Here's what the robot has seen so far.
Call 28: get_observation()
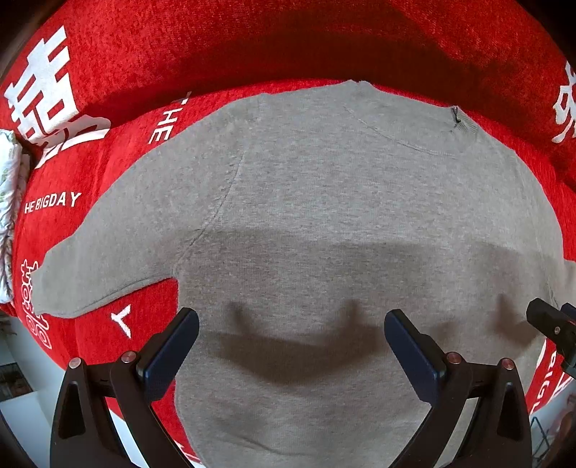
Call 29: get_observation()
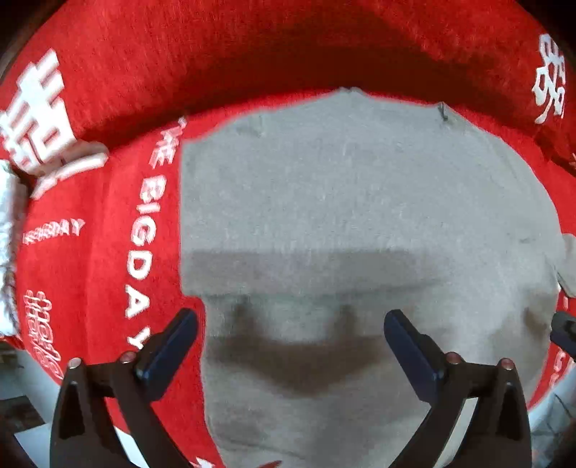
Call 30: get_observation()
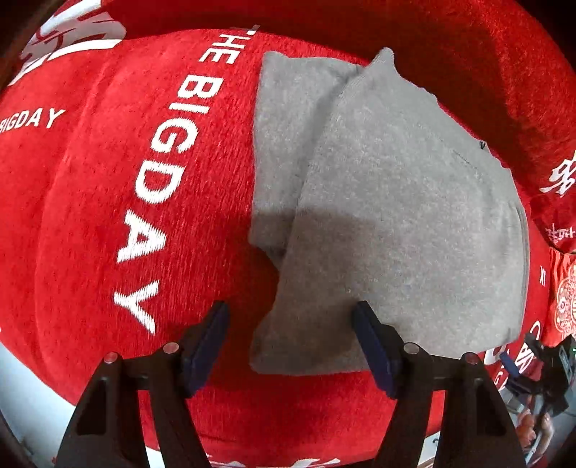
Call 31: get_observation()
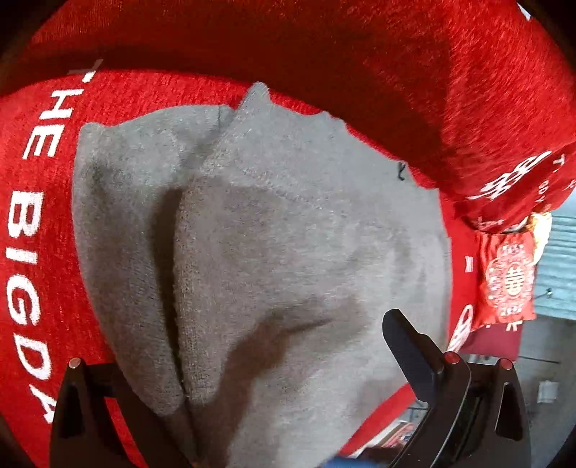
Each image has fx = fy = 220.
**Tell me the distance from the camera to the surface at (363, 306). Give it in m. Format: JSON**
{"estimate_m": 0.197}

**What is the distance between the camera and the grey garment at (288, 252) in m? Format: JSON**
{"estimate_m": 0.160}

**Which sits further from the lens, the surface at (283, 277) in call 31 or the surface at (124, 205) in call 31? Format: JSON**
{"estimate": "surface at (283, 277) in call 31"}

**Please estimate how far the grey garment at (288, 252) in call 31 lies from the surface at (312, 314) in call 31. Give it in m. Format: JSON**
{"estimate_m": 0.053}

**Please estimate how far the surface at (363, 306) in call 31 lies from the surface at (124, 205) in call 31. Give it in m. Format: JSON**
{"estimate_m": 0.211}

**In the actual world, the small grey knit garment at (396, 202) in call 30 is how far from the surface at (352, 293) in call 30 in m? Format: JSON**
{"estimate_m": 0.068}

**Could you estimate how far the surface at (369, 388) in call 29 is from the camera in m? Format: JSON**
{"estimate_m": 0.133}

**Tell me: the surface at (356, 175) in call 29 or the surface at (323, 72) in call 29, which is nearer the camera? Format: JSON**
{"estimate": "surface at (356, 175) in call 29"}

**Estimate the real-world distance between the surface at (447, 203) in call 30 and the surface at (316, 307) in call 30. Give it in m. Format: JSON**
{"estimate_m": 0.133}

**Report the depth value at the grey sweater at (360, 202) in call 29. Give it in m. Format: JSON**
{"estimate_m": 0.174}

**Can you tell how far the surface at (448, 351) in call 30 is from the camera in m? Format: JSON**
{"estimate_m": 0.132}

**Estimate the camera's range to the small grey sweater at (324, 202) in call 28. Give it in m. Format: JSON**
{"estimate_m": 0.166}

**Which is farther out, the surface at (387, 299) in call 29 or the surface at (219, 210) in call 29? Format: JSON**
{"estimate": "surface at (219, 210) in call 29"}

